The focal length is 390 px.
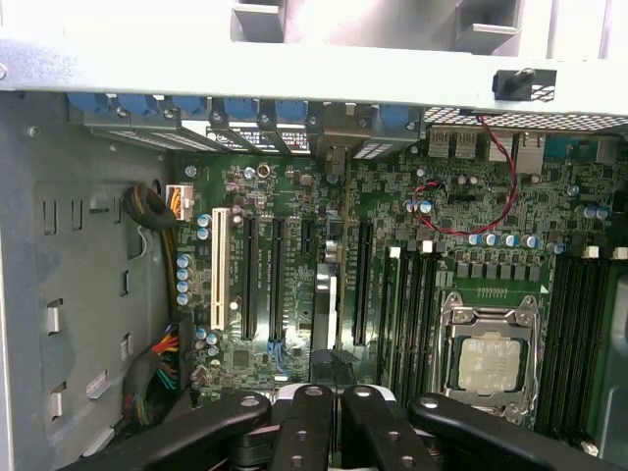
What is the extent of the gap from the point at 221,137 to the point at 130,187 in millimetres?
66

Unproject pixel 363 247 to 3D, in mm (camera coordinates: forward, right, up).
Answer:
(274, 36, -5)

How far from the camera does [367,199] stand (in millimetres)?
275

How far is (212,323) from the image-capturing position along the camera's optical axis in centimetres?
27.4

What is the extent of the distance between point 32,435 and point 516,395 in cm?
29.9

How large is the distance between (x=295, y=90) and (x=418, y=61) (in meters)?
0.04

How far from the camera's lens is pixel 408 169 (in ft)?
0.89

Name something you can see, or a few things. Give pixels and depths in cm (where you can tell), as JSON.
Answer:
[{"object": "gpu", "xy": [329, 284]}, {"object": "blue clips", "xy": [240, 106], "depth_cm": 15.2}]

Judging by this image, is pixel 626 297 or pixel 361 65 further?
pixel 626 297

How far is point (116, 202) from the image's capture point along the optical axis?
0.21 metres

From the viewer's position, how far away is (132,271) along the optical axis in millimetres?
233

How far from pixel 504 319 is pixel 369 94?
226mm

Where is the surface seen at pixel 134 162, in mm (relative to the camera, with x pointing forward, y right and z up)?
(228, -106, 46)

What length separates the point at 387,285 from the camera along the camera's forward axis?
0.28 meters

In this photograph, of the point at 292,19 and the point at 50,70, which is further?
the point at 292,19

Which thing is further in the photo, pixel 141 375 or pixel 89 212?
pixel 141 375

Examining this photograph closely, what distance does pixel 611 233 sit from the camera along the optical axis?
27.4 cm

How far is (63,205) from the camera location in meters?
0.17
